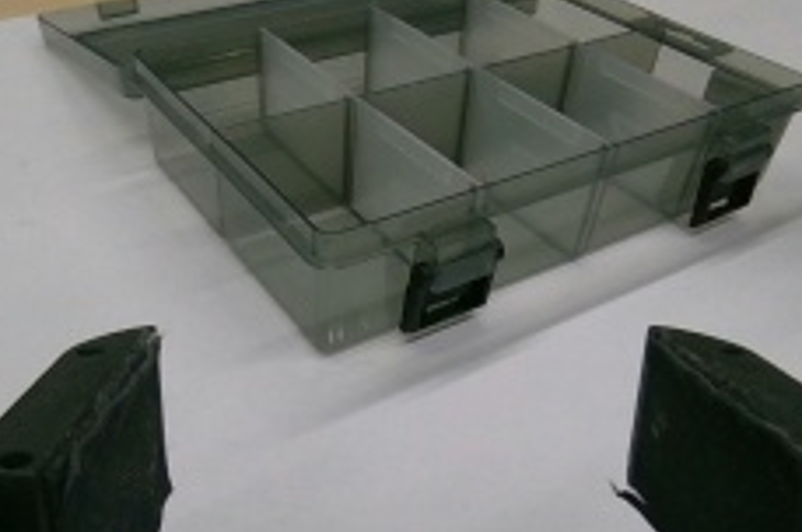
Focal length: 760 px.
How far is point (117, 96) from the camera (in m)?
0.327
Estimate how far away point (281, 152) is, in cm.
24.9
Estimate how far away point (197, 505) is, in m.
0.177
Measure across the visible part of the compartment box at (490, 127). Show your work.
True size ≈ 21.9 cm
Endpoints: (177, 184), (798, 73)
Size in the image = √((798 − 177)² + (184 − 73)²) = 631 px
